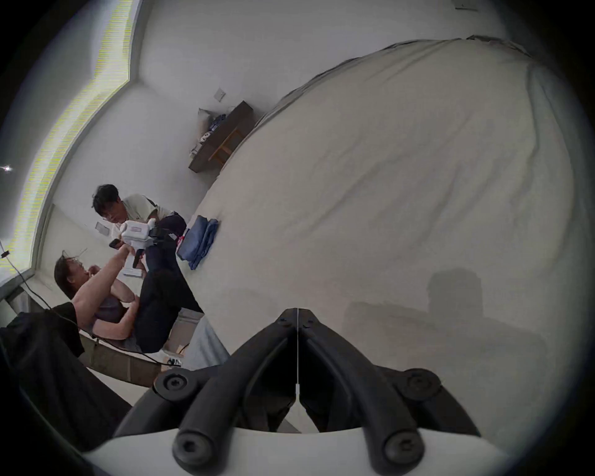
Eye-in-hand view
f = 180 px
Q: Which sits further from the lens, the bed sheet at column 403, row 193 or the spot at column 200, row 114? Reply in plain English.
A: My answer is the spot at column 200, row 114.
Q: How distant is the spot at column 334, row 219 from the bed sheet at column 403, row 193? Reply in plain English.
A: 0.095 m or so.
Q: In this image, which is closer: the spot at column 240, row 117 or the spot at column 334, row 219? Reply in plain English.
A: Closer: the spot at column 334, row 219
Q: What's the camera depth reading for the spot at column 388, row 275? Reply in plain English.
A: 0.152 m or so.
Q: Check whether the distance from the camera to the spot at column 320, row 267 is below 0.5 m. Return a boolean.
A: true
Q: 3 m — is the spot at column 185, row 124 closer than that to the camera? Return a boolean.
A: true
